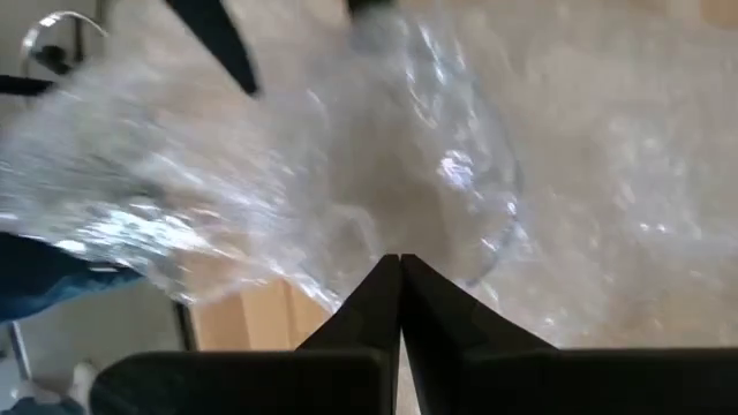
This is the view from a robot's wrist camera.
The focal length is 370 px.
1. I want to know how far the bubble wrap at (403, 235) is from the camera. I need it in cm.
Roughly 19.7 cm.
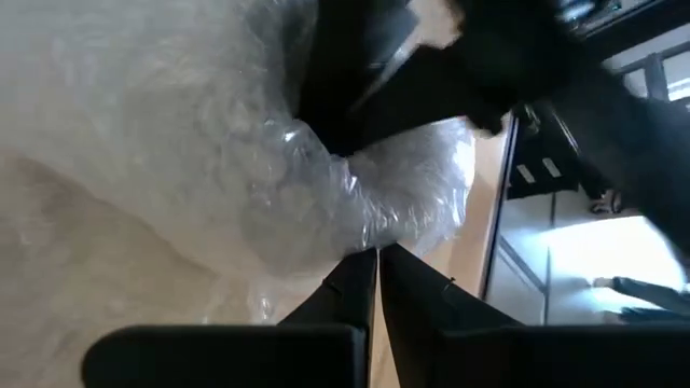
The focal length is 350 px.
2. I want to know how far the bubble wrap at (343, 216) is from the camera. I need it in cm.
Roughly 11.2 cm.
